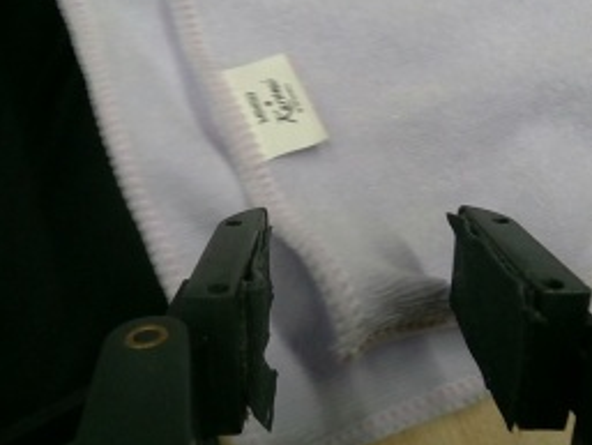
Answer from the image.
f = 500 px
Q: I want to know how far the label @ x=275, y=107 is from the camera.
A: 6.4 inches
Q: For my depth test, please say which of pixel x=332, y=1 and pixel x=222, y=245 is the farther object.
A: pixel x=332, y=1
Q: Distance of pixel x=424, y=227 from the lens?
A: 6.0 inches
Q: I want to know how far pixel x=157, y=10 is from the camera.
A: 6.9 inches
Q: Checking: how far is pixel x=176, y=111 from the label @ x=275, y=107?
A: 1.3 inches
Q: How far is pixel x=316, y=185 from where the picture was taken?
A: 6.1 inches
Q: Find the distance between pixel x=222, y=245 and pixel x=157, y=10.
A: 4.7 inches
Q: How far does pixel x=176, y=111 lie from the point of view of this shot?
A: 6.5 inches
